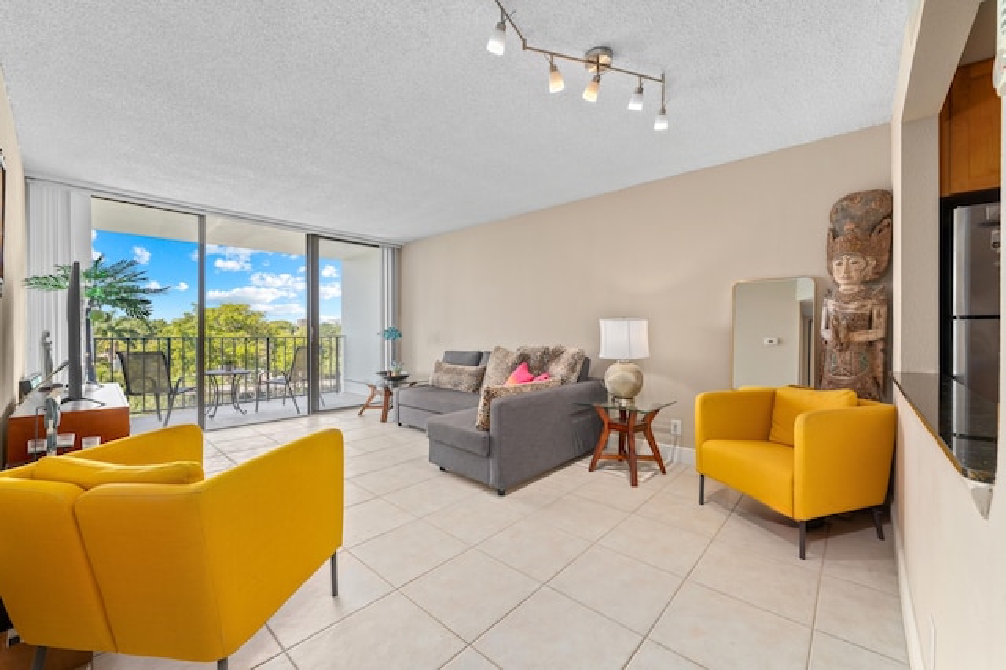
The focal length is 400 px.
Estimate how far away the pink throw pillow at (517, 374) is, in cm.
383.8
